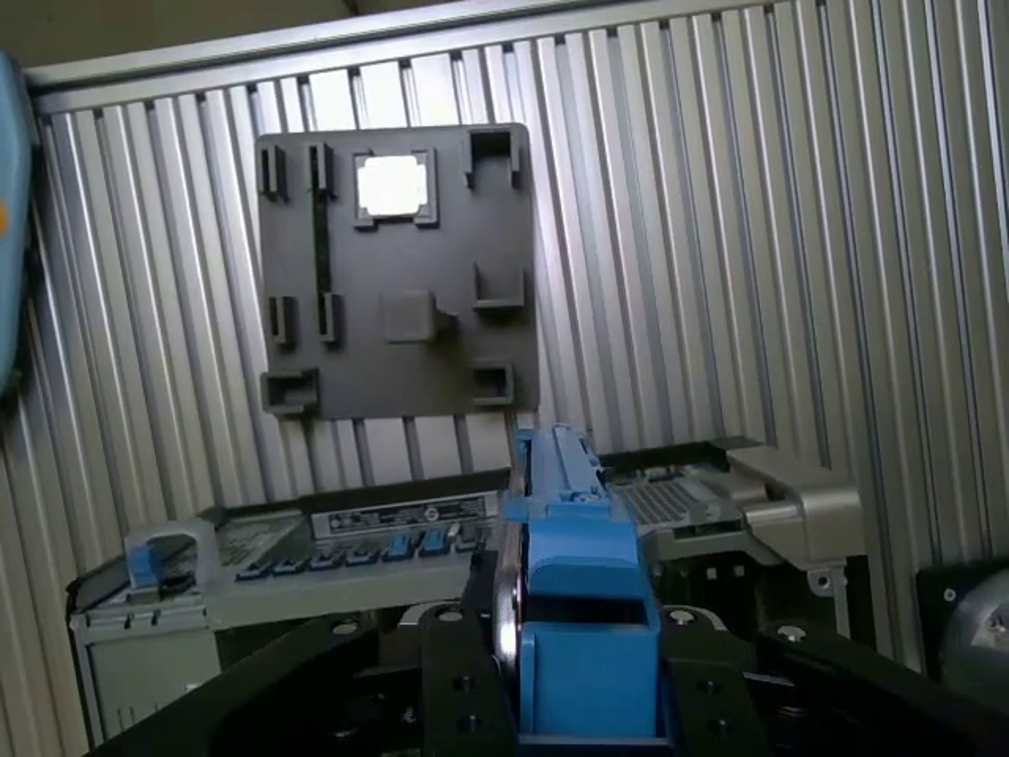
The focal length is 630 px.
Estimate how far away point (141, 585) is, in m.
0.325
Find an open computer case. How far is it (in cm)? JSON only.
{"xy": [134, 680], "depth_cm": 32.4}
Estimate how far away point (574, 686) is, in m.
0.104
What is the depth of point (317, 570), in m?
0.337
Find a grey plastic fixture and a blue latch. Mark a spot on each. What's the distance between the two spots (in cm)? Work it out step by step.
Grey plastic fixture: at (399, 316), depth ≈ 33.6 cm
Blue latch: at (144, 562), depth ≈ 32.2 cm
Offset across the image ≈ 18.4 cm
Depth offset = 33.6 - 32.2 = 1.4 cm
Distance = √(offset across the image² + depth offset²) = √(18.4² + 1.4²) = 18.5 cm
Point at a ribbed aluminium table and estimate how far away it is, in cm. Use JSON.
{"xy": [757, 237], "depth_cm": 47.2}
